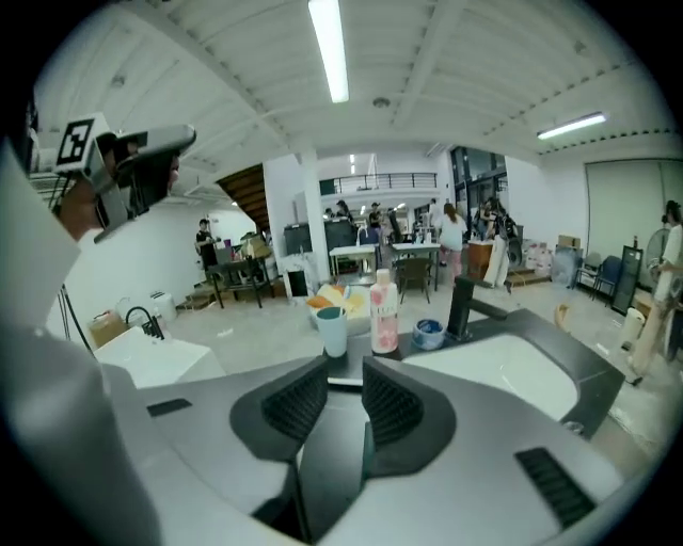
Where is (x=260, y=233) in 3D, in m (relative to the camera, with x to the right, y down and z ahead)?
(-2.574, -1.330, 4.562)

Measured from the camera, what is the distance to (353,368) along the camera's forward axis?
36.7 centimetres

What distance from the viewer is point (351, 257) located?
8.297 feet

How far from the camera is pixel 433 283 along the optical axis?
2.852m

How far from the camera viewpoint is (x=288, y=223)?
3436mm

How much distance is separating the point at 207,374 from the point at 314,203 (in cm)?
260.1

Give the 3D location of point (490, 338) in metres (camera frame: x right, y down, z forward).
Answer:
(0.428, 0.184, 0.362)

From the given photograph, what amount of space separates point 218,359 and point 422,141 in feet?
14.451

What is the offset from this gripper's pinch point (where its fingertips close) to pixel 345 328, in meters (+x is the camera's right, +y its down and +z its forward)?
(0.009, 0.084, 0.300)

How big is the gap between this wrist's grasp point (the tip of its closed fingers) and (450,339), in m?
0.451

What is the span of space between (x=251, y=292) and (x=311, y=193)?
226.4 cm

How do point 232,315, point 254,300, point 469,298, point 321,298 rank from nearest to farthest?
1. point 469,298
2. point 321,298
3. point 232,315
4. point 254,300

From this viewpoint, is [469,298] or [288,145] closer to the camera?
[469,298]

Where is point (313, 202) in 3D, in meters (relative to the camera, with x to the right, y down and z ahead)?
(-0.525, -1.241, 2.537)

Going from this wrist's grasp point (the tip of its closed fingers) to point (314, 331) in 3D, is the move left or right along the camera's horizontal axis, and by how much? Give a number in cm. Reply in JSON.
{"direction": "left", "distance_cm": 35.8}

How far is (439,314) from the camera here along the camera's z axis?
1.899 meters

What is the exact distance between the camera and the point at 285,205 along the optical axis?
3.309 m

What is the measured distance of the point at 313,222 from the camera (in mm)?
2634

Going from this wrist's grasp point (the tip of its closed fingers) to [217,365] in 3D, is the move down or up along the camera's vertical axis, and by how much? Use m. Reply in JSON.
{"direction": "down", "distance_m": 0.502}

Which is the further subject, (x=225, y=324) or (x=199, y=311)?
(x=199, y=311)

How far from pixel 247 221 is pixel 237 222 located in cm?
46.6

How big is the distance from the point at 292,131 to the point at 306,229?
1.734 metres

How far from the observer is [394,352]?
0.397 m

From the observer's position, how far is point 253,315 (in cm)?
236.8

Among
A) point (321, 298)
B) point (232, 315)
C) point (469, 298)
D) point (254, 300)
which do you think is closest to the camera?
point (469, 298)

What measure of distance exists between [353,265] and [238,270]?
7.046ft

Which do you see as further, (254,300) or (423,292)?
(254,300)
